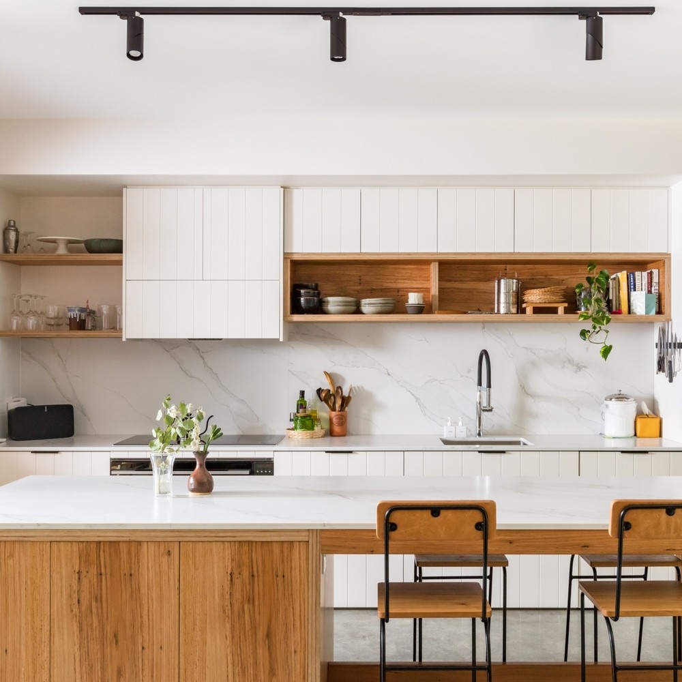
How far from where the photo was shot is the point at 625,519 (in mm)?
2109

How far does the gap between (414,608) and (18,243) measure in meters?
3.31

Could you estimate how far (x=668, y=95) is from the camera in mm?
3465

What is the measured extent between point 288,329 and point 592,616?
238cm

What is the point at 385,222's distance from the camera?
13.5ft

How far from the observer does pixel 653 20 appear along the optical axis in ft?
8.71

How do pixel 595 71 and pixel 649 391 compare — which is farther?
pixel 649 391

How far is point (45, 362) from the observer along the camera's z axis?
450 centimetres

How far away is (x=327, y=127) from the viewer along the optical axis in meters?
3.86

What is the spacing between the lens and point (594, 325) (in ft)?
13.4

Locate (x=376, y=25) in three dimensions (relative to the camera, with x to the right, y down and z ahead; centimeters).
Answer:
(14, -122, 271)

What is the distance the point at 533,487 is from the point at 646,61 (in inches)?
75.0

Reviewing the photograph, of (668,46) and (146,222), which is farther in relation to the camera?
(146,222)

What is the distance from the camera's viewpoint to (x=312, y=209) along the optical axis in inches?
163

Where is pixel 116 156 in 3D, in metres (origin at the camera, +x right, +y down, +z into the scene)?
(-1.23, -1.01, 3.85)

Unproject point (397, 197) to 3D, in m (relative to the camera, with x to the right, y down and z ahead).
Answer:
(0.33, -0.84, 4.11)

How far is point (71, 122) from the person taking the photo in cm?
385

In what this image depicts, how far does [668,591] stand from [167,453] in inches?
70.1

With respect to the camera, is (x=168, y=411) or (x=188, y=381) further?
(x=188, y=381)

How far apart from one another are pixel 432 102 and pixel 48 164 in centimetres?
211

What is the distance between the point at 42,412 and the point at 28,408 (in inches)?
3.4

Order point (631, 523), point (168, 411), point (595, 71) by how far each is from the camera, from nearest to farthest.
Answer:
point (631, 523) < point (168, 411) < point (595, 71)

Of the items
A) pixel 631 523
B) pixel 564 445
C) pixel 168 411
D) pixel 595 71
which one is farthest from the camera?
pixel 564 445
